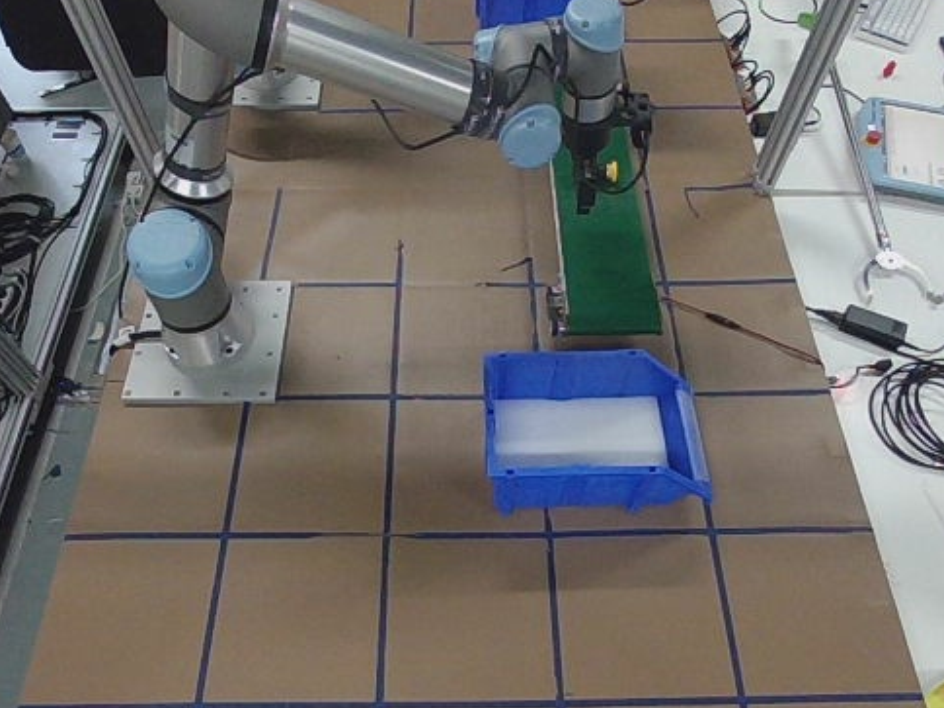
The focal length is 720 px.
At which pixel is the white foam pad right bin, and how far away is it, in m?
(531, 432), 1.114 m
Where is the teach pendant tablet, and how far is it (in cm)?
(919, 151), 153.0 cm
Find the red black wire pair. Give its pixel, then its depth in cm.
(726, 324), 124.4 cm
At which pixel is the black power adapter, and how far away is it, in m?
(865, 320), 1.324 m
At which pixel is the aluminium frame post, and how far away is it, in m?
(837, 14), 1.099 m
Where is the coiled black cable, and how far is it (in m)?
(896, 406), 1.243 m
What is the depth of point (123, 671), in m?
0.968
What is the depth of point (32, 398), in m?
1.970
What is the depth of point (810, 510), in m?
1.073
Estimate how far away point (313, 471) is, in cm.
111.8
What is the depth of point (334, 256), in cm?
133.8
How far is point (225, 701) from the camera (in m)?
0.952
